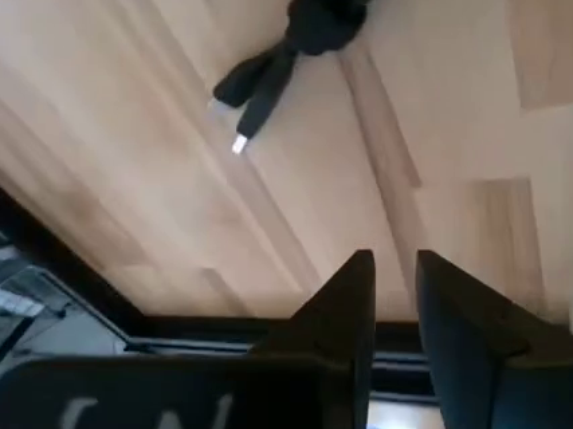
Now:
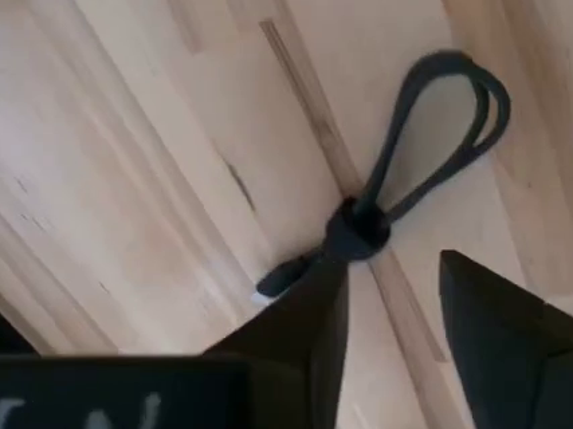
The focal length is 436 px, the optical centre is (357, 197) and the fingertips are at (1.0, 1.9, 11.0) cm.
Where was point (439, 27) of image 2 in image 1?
out of view
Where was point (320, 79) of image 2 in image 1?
out of view
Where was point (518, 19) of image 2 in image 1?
out of view
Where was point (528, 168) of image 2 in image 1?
out of view
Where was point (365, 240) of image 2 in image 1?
[336, 17]
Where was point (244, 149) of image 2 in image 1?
out of view
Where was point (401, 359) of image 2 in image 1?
[375, 188]
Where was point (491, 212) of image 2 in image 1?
out of view
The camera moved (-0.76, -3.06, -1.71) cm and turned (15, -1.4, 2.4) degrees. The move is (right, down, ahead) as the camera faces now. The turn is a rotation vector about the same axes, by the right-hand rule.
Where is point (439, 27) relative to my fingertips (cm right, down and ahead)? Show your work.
In image 1: out of view, so can't triangulate
Estimated depth ≈ 12.1 cm
Right of the camera = (x - centre x) * depth / focal length = (439 - 357) * 12.1 / 436 = 2.3 cm
Down from the camera = (y - centre y) * depth / focal length = (27 - 197) * 12.1 / 436 = -4.7 cm
Offset = (right, down, depth) - fingertips = (2.3, -4.7, 12.1) - (1.0, 1.9, 11.0) = (1.3, -6.6, 1.1) cm
Is that point where the fingertips would close? no
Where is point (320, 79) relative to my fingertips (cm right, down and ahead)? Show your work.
In image 1: out of view, so can't triangulate
Estimated depth ≈ 13.6 cm
Right of the camera = (x - centre x) * depth / focal length = (320 - 357) * 13.6 / 436 = -1.2 cm
Down from the camera = (y - centre y) * depth / focal length = (79 - 197) * 13.6 / 436 = -3.7 cm
Offset = (right, down, depth) - fingertips = (-1.2, -3.7, 13.6) - (1.0, 1.9, 11.0) = (-2.2, -5.6, 2.6) cm
Is that point where the fingertips would close? no
